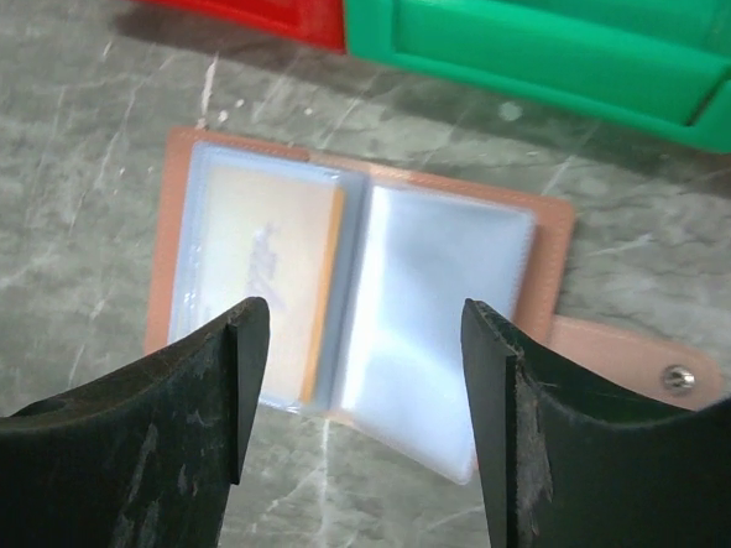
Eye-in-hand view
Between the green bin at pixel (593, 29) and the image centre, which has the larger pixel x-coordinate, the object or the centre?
The object.

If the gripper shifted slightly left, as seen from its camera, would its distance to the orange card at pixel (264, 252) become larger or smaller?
Smaller.

